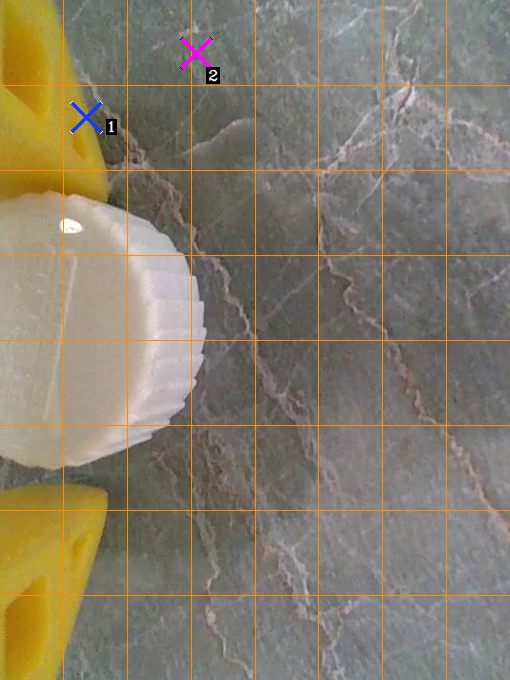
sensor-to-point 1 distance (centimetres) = 8.2
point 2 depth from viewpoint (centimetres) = 8.7
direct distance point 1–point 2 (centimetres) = 2.1
